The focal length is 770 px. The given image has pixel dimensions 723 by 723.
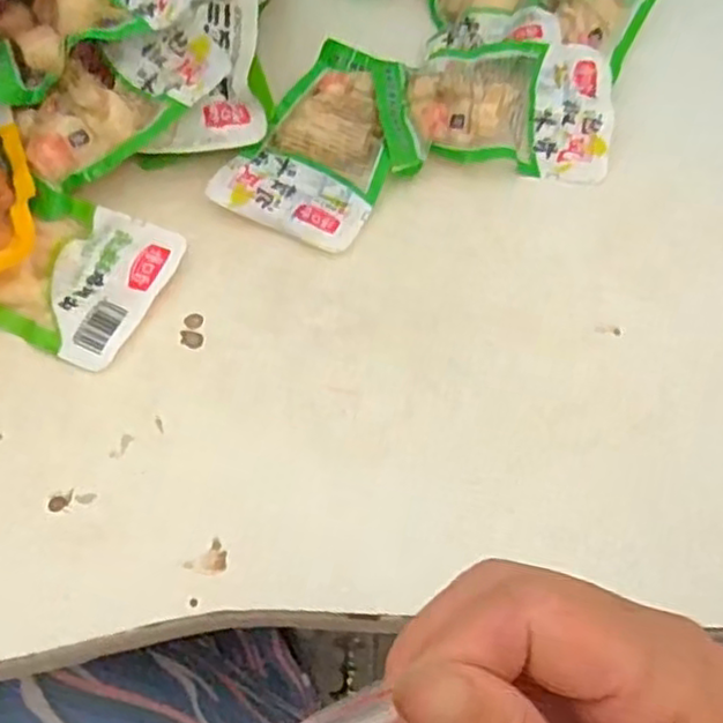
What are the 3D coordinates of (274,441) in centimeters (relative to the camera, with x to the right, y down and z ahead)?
(-3.8, 3.5, 34.1)

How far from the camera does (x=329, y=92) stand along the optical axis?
1.396ft

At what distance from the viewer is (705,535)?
0.321 m

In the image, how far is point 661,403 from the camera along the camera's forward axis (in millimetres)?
348

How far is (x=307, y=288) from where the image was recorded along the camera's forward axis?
14.99 inches

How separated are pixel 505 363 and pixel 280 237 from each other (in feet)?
0.429

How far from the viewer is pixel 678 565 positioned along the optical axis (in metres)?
0.314

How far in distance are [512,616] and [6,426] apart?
10.32 inches

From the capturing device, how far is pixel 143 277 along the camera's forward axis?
1.244 feet

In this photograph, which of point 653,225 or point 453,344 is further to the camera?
point 653,225

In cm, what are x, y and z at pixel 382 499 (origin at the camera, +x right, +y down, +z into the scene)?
(0.9, 5.8, 32.4)

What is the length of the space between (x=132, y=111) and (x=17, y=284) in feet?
0.344

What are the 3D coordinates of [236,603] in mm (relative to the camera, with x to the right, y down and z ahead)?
(-50, 97, 309)

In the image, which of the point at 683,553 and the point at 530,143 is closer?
the point at 683,553

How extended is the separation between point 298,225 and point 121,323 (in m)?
0.101

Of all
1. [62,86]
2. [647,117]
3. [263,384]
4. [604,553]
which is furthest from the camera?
[647,117]

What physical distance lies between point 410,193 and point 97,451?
0.204 m

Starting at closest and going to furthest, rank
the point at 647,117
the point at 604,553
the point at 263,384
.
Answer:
the point at 604,553, the point at 263,384, the point at 647,117

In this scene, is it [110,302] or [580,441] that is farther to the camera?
[110,302]

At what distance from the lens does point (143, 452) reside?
34.0 centimetres

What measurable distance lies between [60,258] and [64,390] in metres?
0.071

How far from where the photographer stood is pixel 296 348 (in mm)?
364

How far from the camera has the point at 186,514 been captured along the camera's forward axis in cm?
32.5
